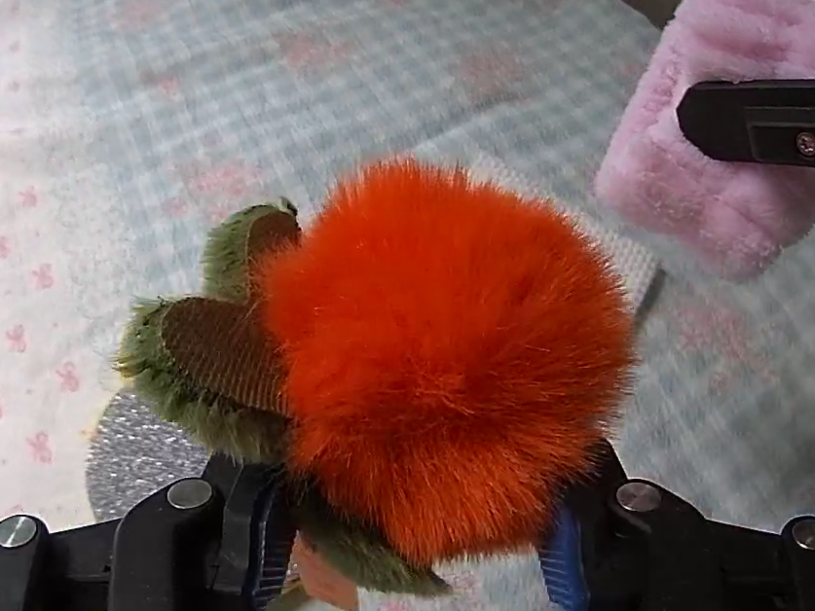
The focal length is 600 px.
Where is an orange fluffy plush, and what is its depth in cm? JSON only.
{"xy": [451, 332], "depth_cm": 8.0}
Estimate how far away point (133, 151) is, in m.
0.32
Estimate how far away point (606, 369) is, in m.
0.09
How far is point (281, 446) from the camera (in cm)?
8.0
